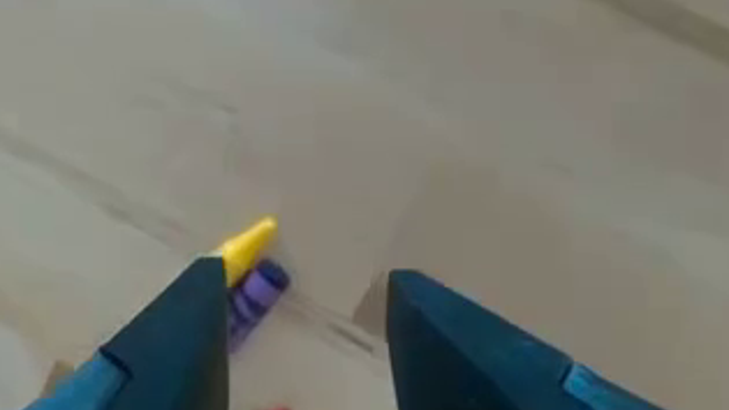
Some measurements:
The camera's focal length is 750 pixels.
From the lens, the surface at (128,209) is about 165 millimetres away.
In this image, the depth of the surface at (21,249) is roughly 168 millimetres.
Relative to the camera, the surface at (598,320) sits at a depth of 164 millimetres.
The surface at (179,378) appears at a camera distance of 69 millimetres.
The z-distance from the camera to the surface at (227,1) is 154 millimetres.
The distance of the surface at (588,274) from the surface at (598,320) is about 10 millimetres.
